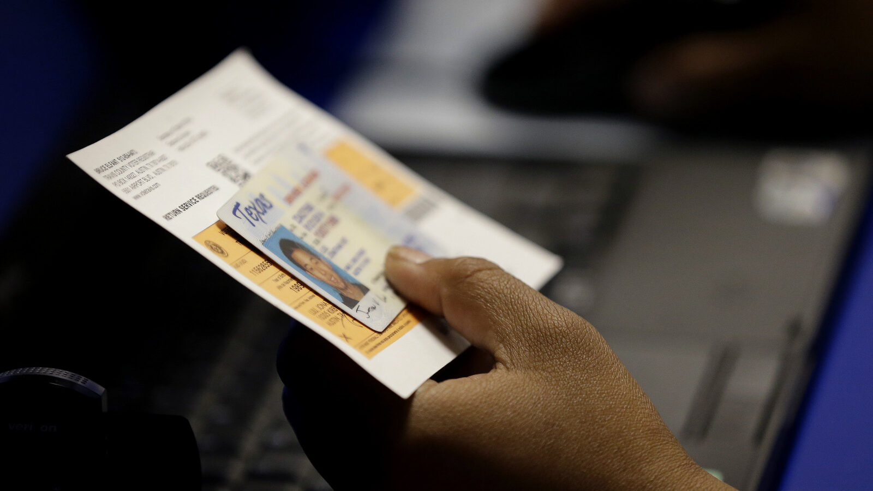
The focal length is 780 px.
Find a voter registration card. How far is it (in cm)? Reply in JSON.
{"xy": [308, 210], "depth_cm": 29.6}
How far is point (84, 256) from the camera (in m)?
0.32
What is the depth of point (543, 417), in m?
0.26
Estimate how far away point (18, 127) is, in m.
0.30
